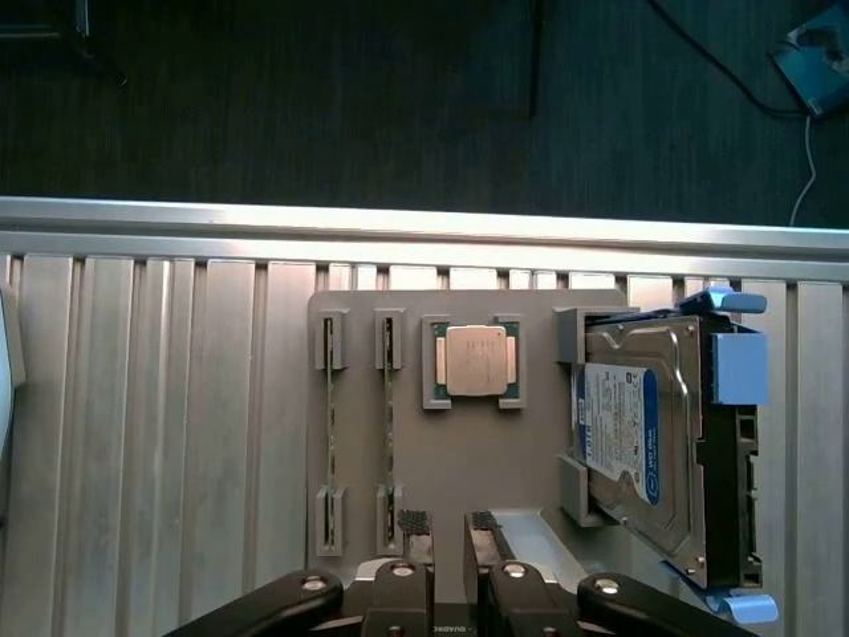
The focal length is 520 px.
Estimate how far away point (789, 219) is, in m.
1.253
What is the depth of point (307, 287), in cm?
34.5
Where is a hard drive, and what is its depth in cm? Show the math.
Position in the image: (667, 451)
Edge pixels: (660, 317), (668, 561)
Span in pixels = sqrt((668 - 660)^2 + (561 - 317)^2) = 244 px
Actual span ≈ 10.1 cm
Distance = focal length * actual span / span in pixels = 520 * 10.1 / 244 = 21.5 cm
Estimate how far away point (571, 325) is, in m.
0.312
